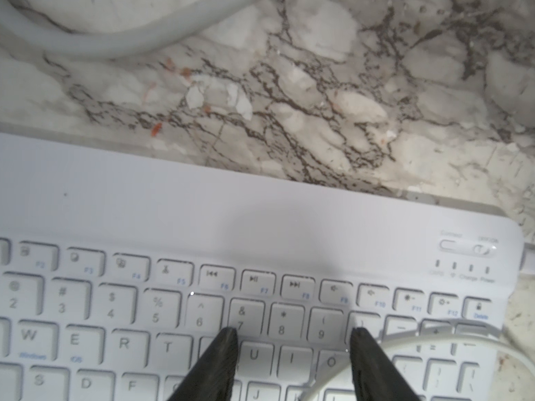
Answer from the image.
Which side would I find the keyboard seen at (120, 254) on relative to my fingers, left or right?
Left
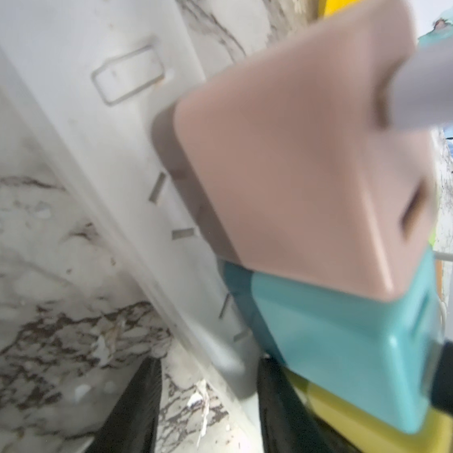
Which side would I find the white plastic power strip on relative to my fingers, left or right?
Left
